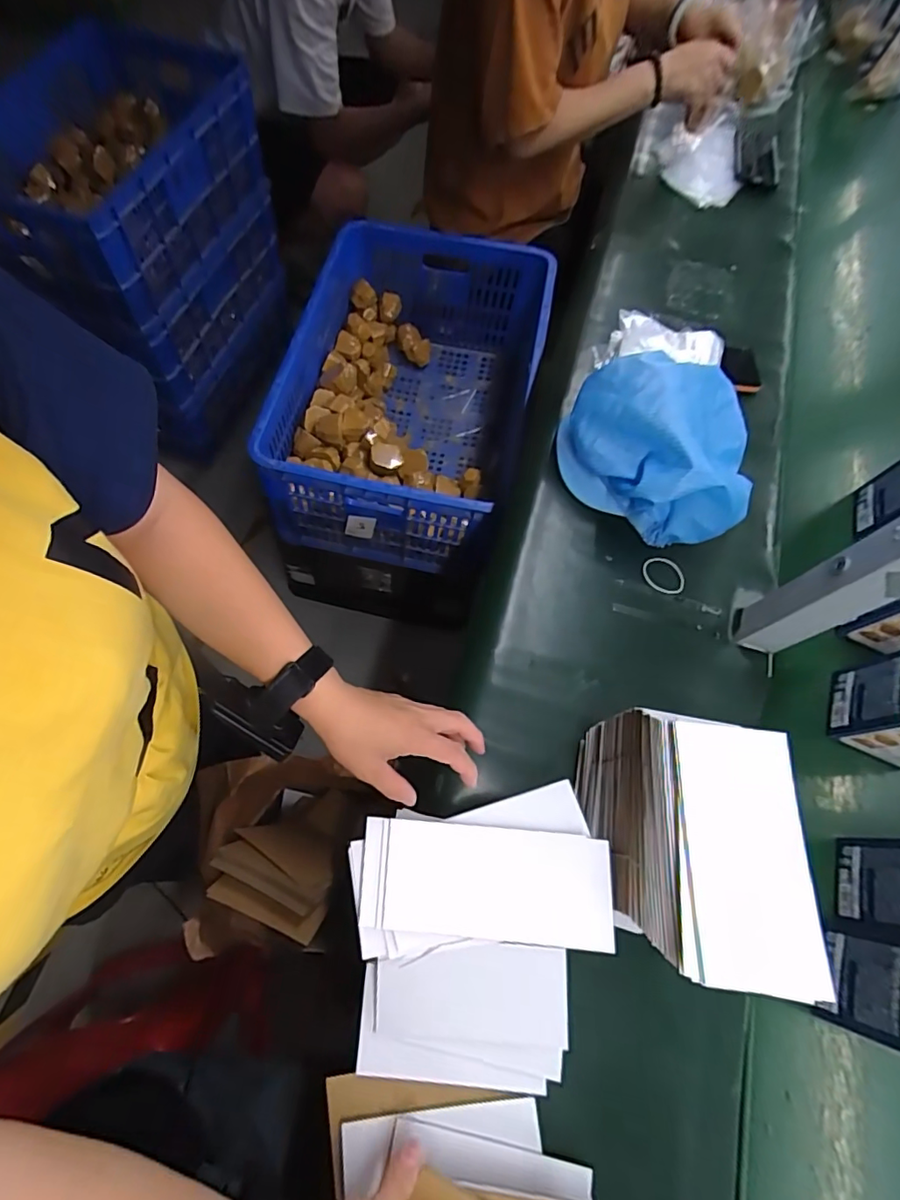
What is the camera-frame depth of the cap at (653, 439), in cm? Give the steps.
Opposite edges: (555, 450), (745, 450)
True span parallel to the image plane ≈ 22.5 cm
Span in pixels = 745 - 555 = 190 px
Focal length ≈ 530 px
Distance from the camera = focal length * true span / span in pixels = 530 * 22.5 / 190 = 62.8 cm
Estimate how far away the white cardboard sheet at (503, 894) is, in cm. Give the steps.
Opposite edges: (361, 875), (612, 901)
True span parallel to the image plane ≈ 19.9 cm
Span in pixels = sqrt((612 - 361)^2 + (901 - 875)^2) = 252 px
Distance from the camera = focal length * true span / span in pixels = 530 * 19.9 / 252 = 41.9 cm
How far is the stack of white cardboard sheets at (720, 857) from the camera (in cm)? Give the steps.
Opposite edges: (672, 714), (724, 990)
True span parallel to the image plane ≈ 23.1 cm
Span in pixels = sqrt((724 - 672)^2 + (990 - 714)^2) = 281 px
Distance from the camera = focal length * true span / span in pixels = 530 * 23.1 / 281 = 43.6 cm
